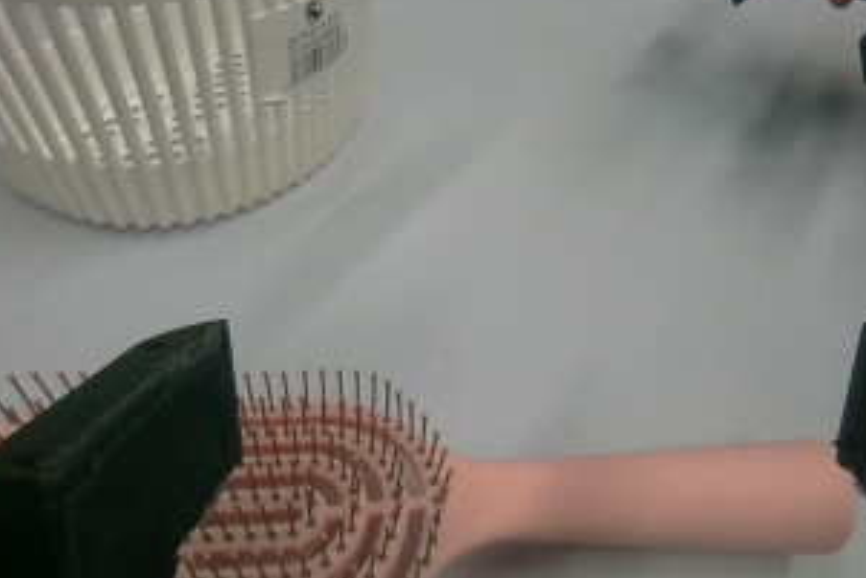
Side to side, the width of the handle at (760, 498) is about 2.3 centimetres.
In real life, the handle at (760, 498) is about 10.4 centimetres long.
